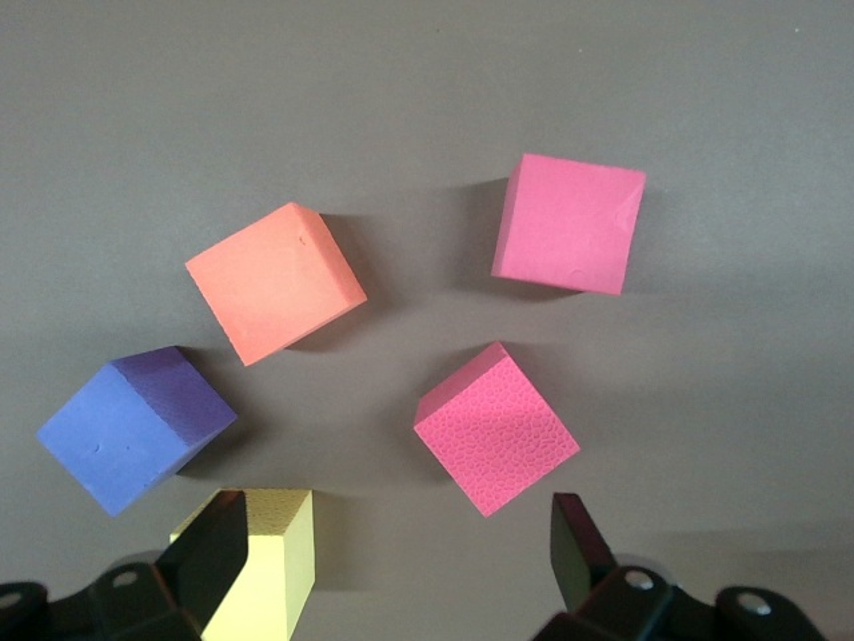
Prompt: Would a coin placed midway between the yellow block at pixel (x=279, y=569) and the red block at pixel (x=495, y=429) be on the left of the red block at pixel (x=495, y=429) in the photo?
Response: yes

Prompt: Moving the center of a region of interest from the yellow block at pixel (x=279, y=569) over to the red block at pixel (x=495, y=429), is the horizontal move to the right or left?
Response: right

